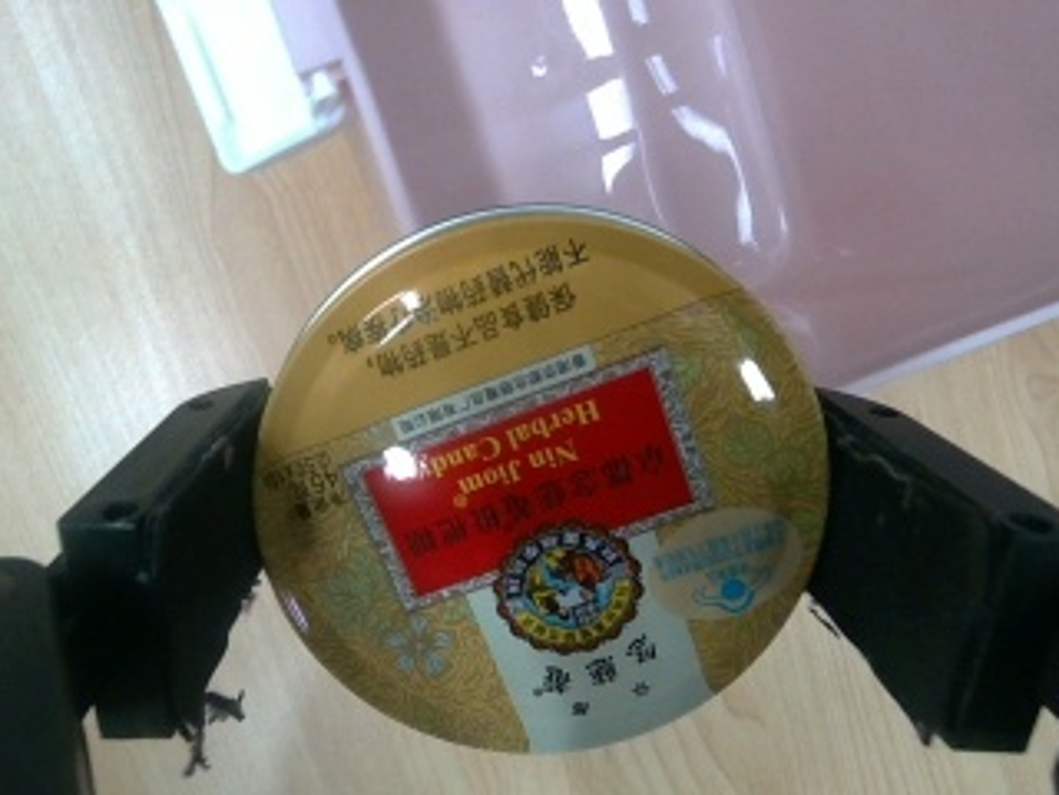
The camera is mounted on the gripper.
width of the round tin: 0.06 meters
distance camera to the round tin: 0.08 meters
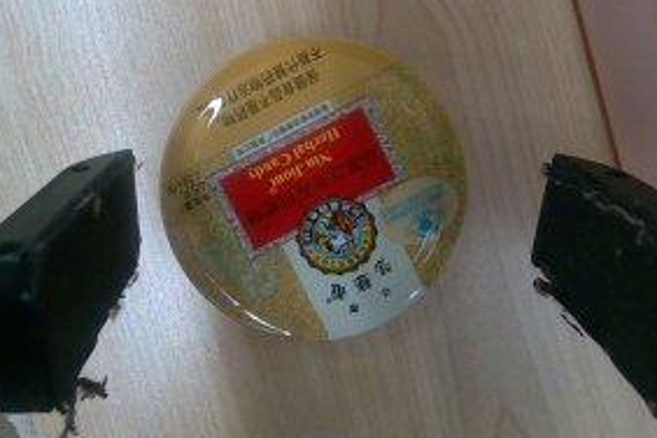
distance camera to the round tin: 0.12 meters
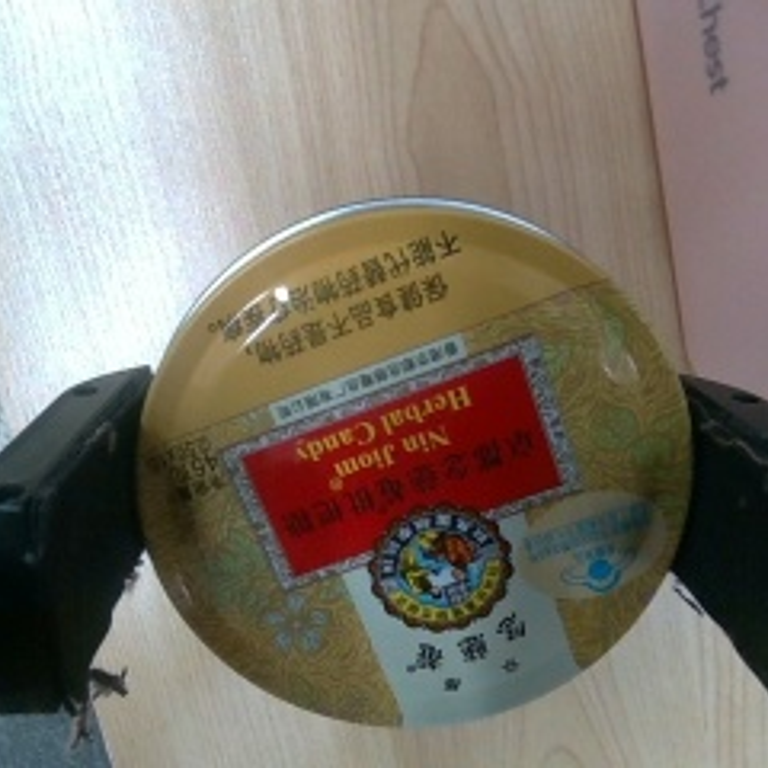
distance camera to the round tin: 0.08 meters
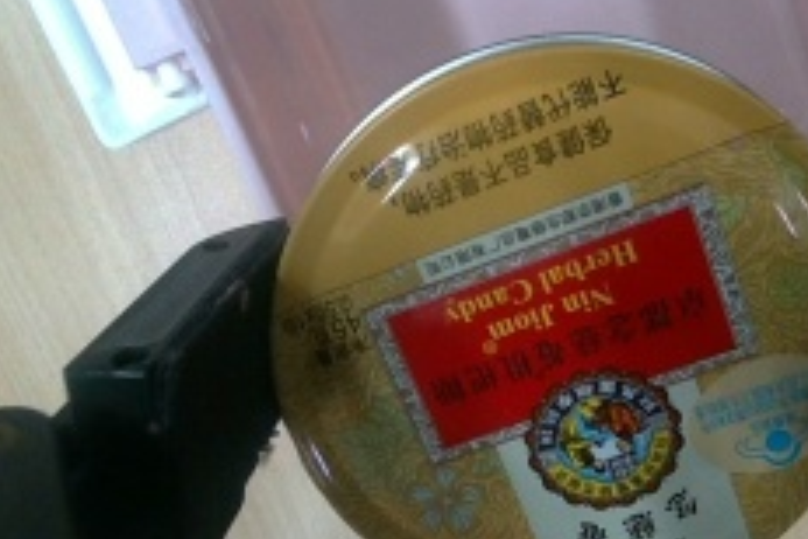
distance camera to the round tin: 0.08 meters
